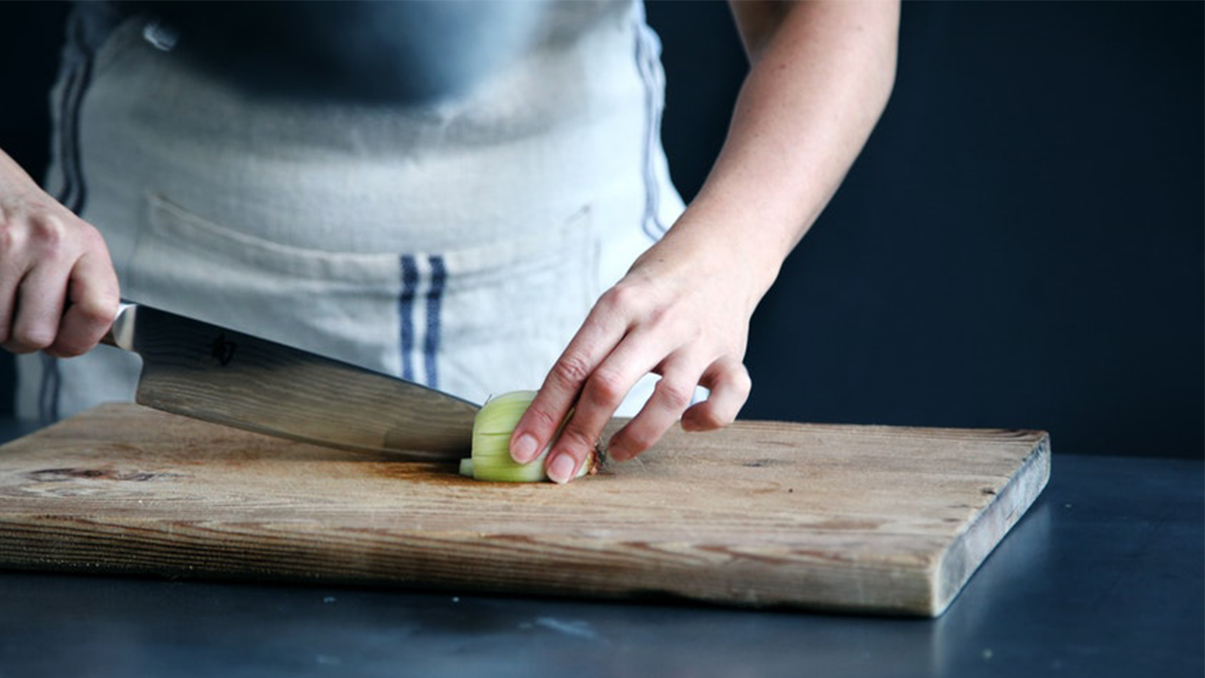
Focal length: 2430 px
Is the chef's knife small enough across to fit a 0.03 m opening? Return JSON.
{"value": false}
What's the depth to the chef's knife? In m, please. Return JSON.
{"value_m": 1.29}
